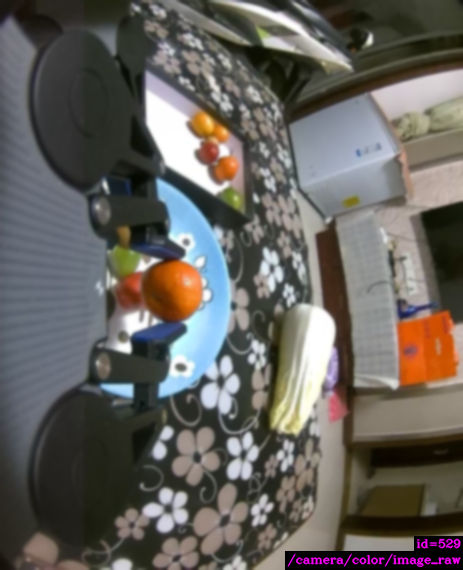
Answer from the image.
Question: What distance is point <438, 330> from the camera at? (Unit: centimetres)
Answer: 127.6

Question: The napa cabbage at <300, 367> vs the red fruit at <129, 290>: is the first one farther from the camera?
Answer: Yes

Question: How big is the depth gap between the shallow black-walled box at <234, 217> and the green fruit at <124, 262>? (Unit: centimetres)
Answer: 13.0

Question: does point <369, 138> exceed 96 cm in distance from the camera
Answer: Yes

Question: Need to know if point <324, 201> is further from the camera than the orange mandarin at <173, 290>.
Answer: Yes

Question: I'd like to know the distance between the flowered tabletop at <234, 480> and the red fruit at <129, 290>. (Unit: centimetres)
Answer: 27.3

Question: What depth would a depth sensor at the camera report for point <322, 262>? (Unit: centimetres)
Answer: 191.2

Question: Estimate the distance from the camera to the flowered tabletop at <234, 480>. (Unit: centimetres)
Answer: 28.0

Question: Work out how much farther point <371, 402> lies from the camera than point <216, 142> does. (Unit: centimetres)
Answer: 141.1

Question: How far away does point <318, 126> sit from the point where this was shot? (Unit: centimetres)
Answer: 190.0

